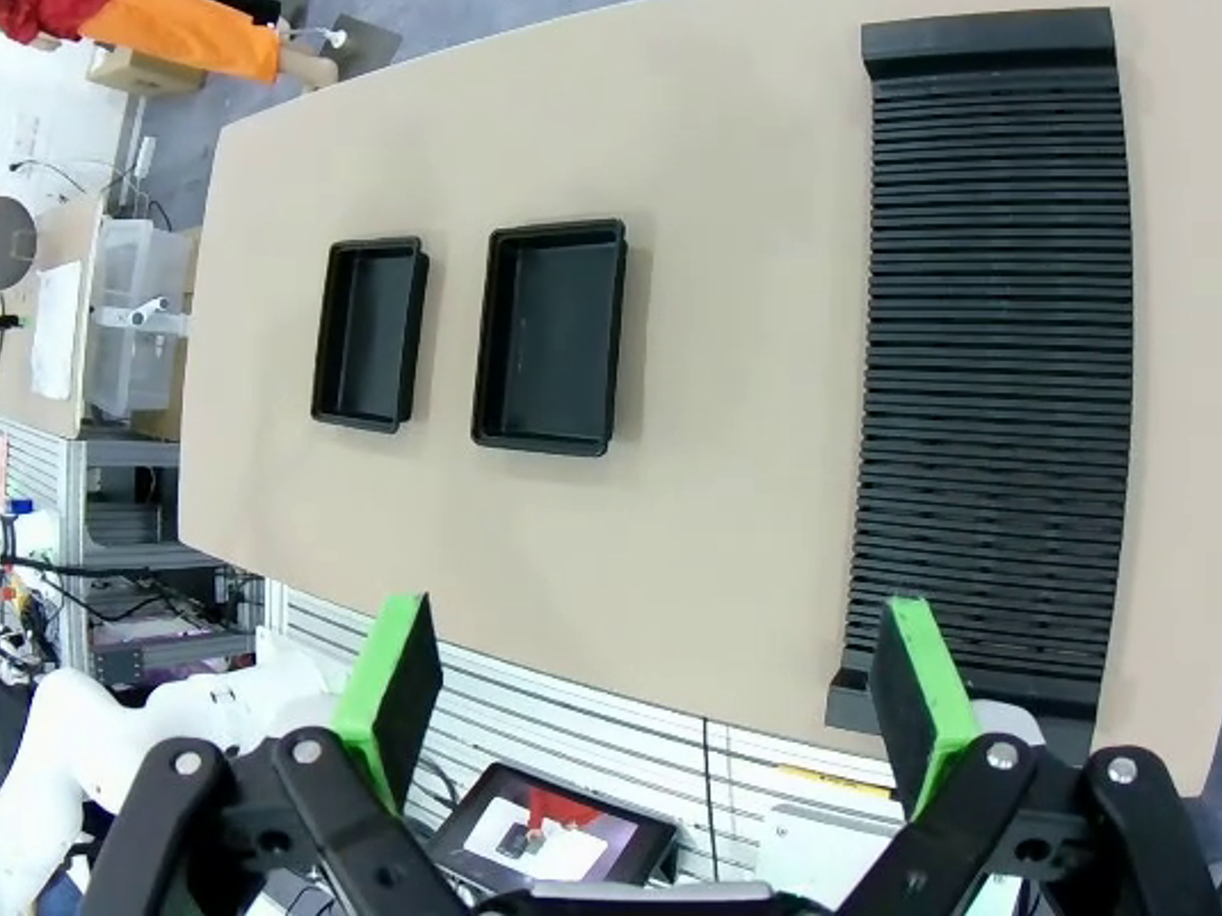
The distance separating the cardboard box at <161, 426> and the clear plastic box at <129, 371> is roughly 20 cm.
